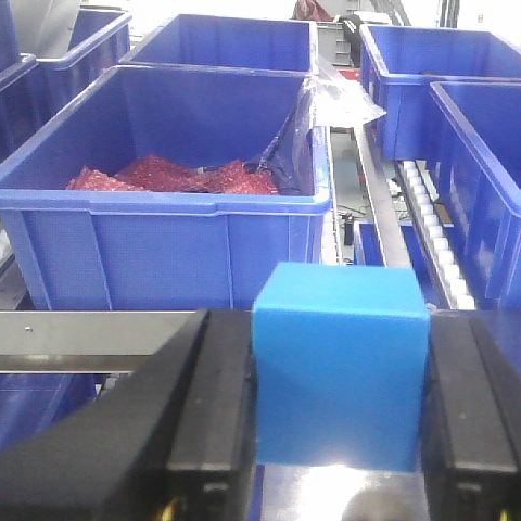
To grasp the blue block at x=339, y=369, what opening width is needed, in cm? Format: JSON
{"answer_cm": 3.2}

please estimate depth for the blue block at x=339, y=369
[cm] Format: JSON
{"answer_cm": 10.2}

